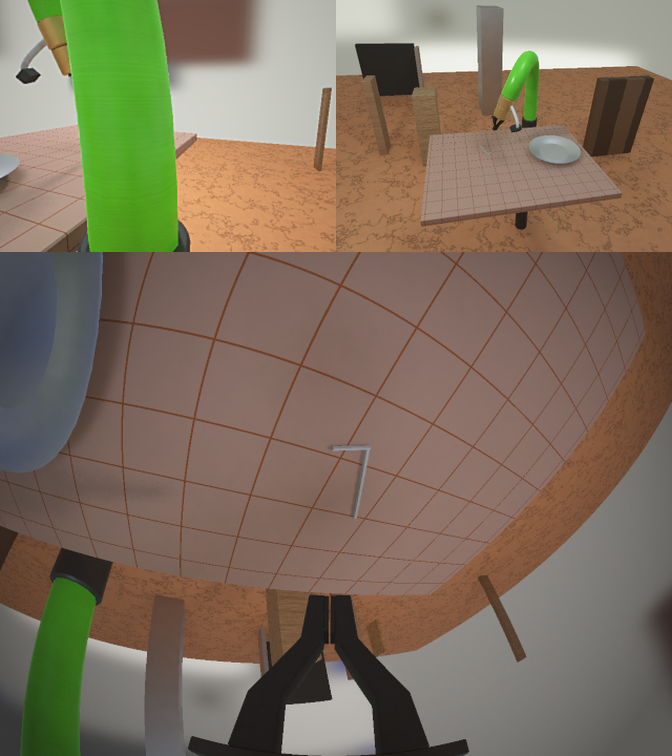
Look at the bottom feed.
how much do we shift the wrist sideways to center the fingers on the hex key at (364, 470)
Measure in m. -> right: 0.027 metres
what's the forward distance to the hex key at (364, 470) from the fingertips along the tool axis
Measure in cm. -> ~11.1 centimetres
